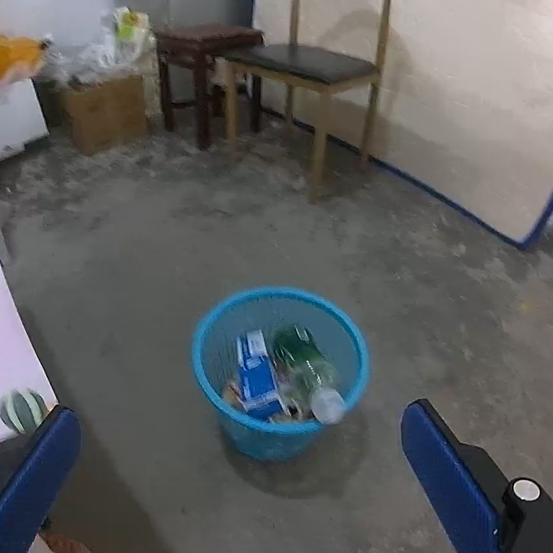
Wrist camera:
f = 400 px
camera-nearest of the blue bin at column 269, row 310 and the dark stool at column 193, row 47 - The blue bin
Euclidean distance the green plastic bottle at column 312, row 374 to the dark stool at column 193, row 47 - 118.7 cm
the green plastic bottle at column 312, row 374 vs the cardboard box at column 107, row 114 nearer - The green plastic bottle
